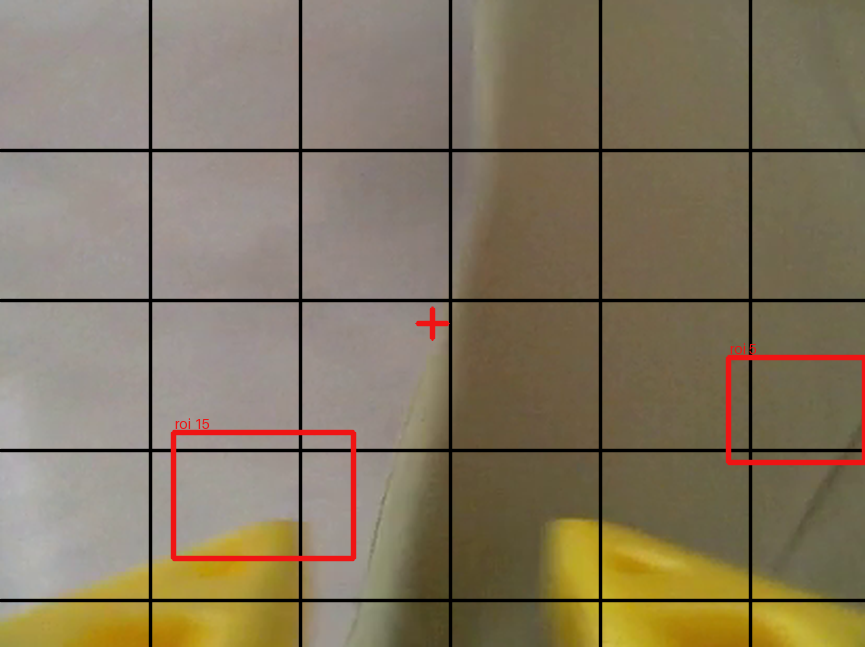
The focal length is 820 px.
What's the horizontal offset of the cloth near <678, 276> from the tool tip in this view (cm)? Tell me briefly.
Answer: About 8.7 centimeters to the right.
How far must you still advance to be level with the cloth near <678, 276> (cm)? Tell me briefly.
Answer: 18.1 centimeters ahead.
